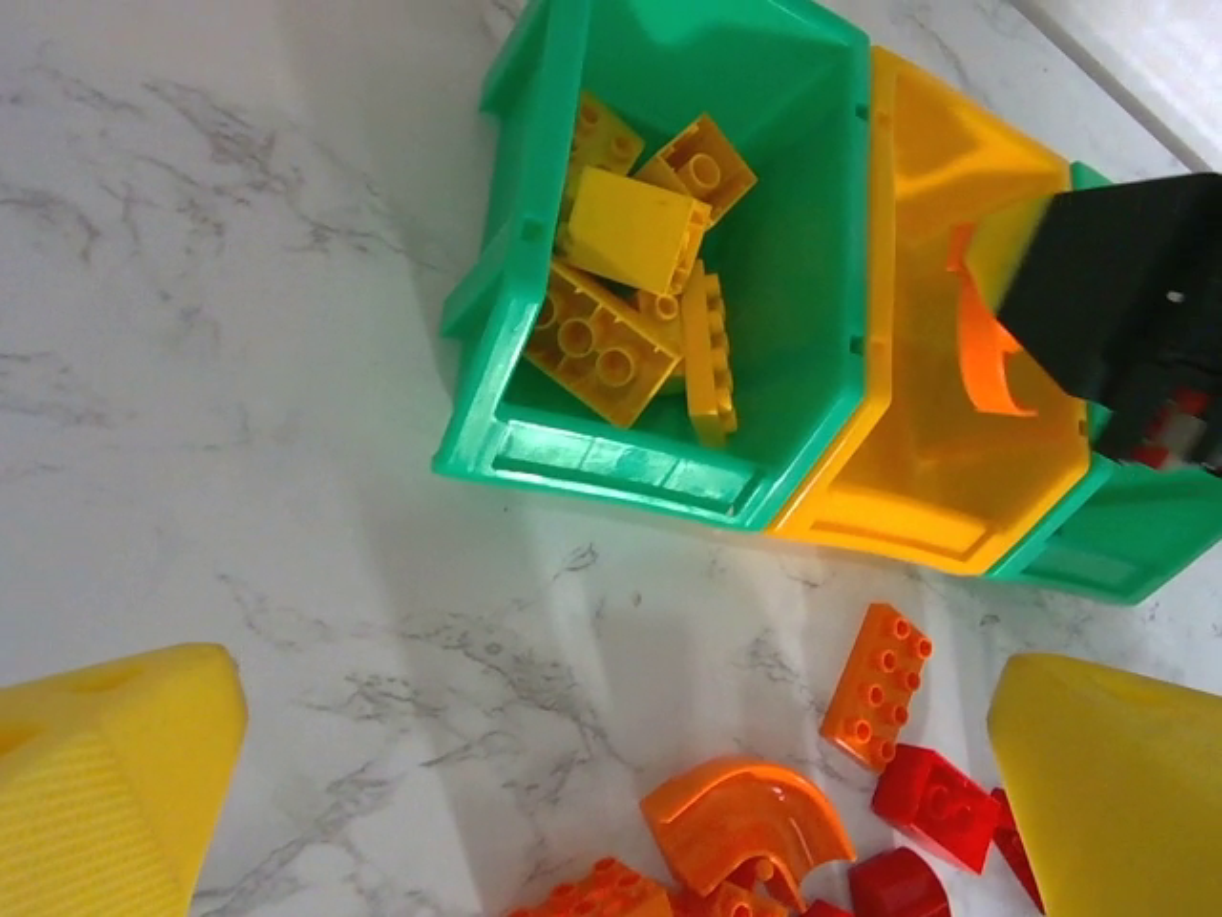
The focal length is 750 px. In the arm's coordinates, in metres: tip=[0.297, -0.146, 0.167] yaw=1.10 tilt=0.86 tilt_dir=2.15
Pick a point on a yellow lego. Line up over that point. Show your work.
Yellow lego: at (592, 342)
Where the gripper would land: (359, 638)
Error right in the image ≈ 0.061 m
Error up in the image ≈ 0.097 m
Image right, in the arm's axes = (cos(yaw), sin(yaw)) = (cos(1.10), sin(1.10)) = (0.454, 0.891)
Image up, in the arm's axes = (-sin(yaw), cos(yaw)) = (-0.891, 0.454)
Move = error right × image right + error up × image up = 0.061 × (0.454, 0.891) + 0.097 × (-0.891, 0.454) = (-0.059, 0.098) m
New position = tip + move = (0.297, -0.146) + (-0.059, 0.098) = (0.238, -0.048) m
Distance to move = √((-0.059)² + 0.098²) = 0.114 m
Lined up to begin with (within 0.02 m)? 0.114 ≥ 0.02, so no
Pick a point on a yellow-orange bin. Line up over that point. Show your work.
Yellow-orange bin: at (936, 482)
Where the gripper would land: (359, 638)
Error right in the image ≈ 0.247 m
Error up in the image ≈ 0.068 m
Image right, in the arm's axes = (cos(yaw), sin(yaw)) = (cos(1.10), sin(1.10)) = (0.454, 0.891)
Image up, in the arm's axes = (-sin(yaw), cos(yaw)) = (-0.891, 0.454)
Move = error right × image right + error up × image up = 0.247 × (0.454, 0.891) + 0.068 × (-0.891, 0.454) = (0.052, 0.251) m
New position = tip + move = (0.297, -0.146) + (0.052, 0.251) = (0.349, 0.105) m
Distance to move = √(0.052² + 0.251²) = 0.256 m
Lined up to begin with (within 0.02 m)? 0.256 ≥ 0.02, so no
